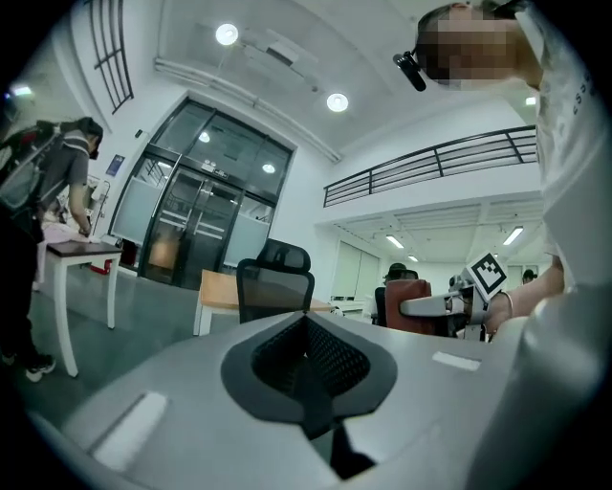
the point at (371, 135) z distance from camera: 3.3 m.
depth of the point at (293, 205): 3.7 m.
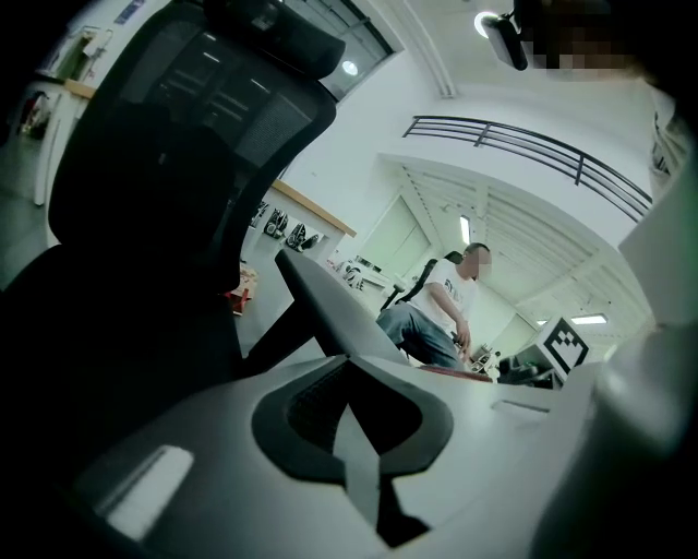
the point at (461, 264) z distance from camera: 1.0 m.
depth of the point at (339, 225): 0.5 m.
